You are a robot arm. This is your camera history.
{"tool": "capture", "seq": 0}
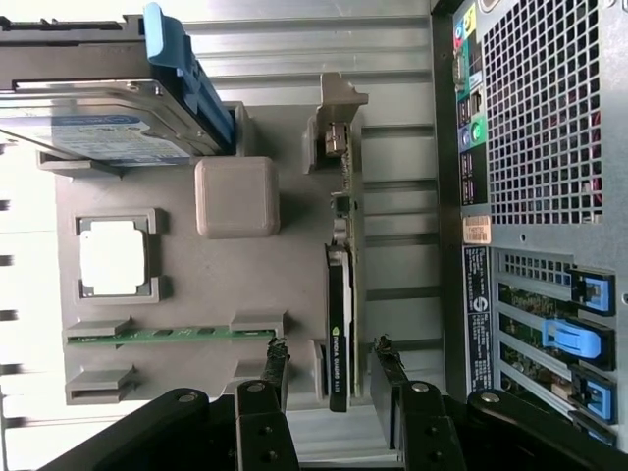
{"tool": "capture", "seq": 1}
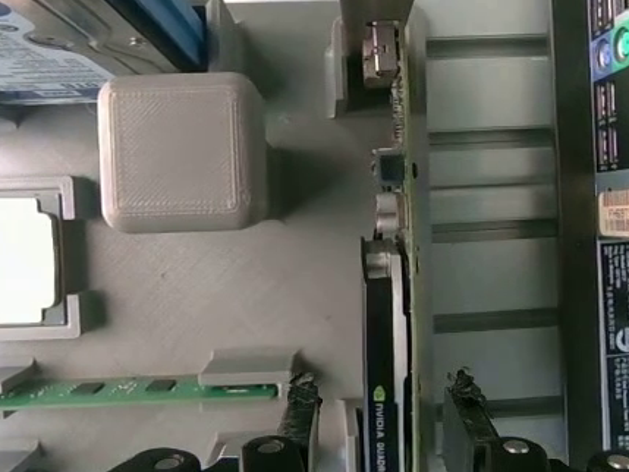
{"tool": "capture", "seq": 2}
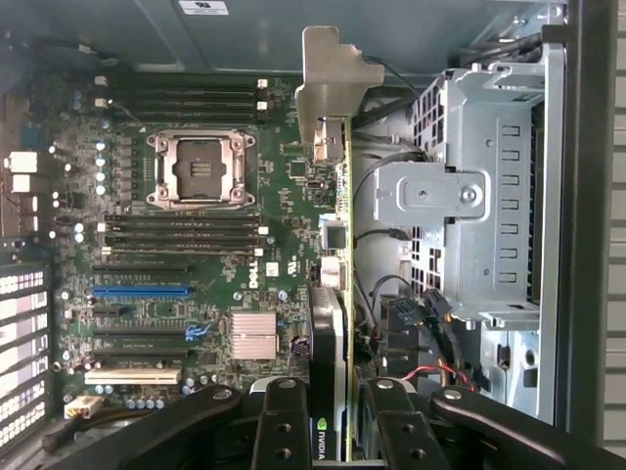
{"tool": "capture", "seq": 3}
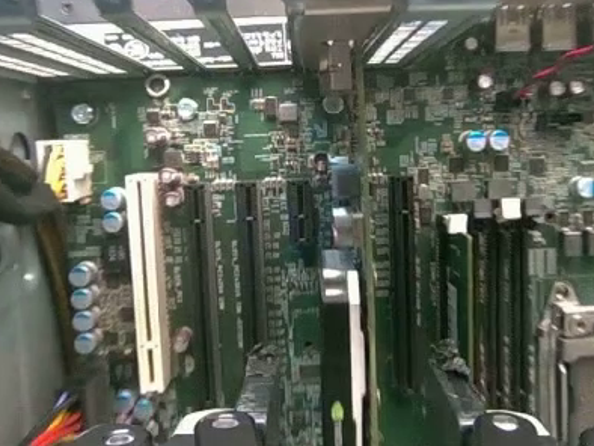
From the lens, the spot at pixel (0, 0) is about 0.127 metres away.
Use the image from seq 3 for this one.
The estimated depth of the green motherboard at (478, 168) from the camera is 0.239 metres.
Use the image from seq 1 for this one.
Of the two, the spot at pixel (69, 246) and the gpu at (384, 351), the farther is the spot at pixel (69, 246).
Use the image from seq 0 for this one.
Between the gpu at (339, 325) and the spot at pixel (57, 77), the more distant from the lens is the gpu at (339, 325).
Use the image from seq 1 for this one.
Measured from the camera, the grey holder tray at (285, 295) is 0.247 metres away.
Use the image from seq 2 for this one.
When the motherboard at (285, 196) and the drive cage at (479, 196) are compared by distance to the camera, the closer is the drive cage.
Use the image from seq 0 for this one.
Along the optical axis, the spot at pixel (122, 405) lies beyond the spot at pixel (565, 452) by 0.208 metres.
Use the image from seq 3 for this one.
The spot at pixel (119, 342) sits 0.249 metres from the camera.
